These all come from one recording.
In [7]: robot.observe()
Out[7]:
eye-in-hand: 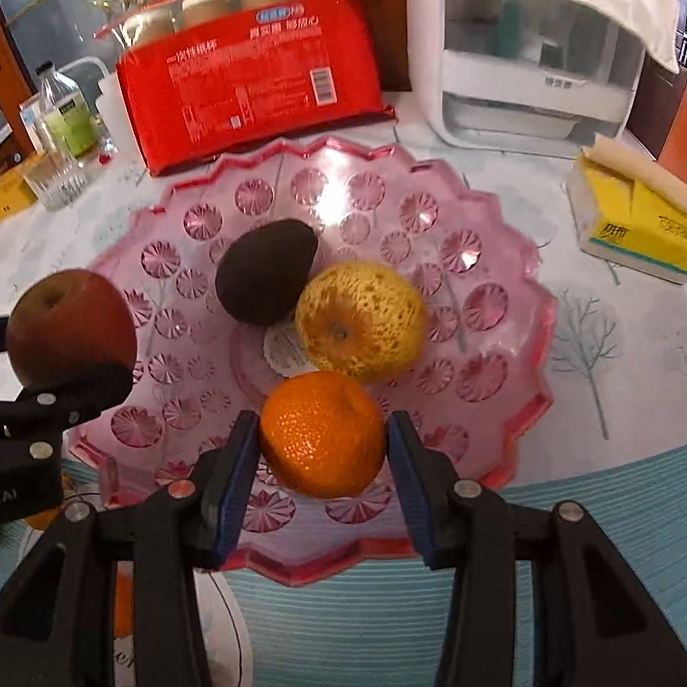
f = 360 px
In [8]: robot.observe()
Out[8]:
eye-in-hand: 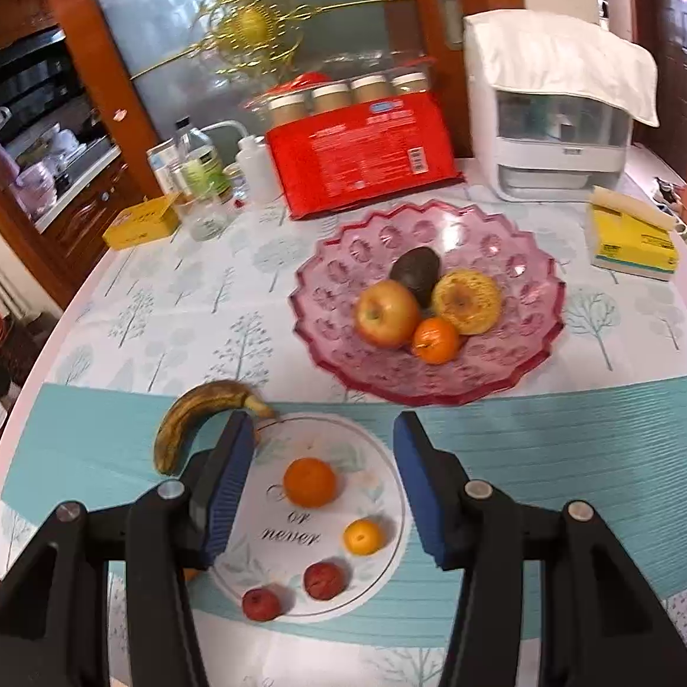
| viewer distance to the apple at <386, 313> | 33 centimeters. |
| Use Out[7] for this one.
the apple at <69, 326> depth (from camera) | 12 centimeters. |
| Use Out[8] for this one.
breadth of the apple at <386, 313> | 6 centimeters. |
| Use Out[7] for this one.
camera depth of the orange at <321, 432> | 10 centimeters. |
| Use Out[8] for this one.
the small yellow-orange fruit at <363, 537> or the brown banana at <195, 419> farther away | The brown banana. |
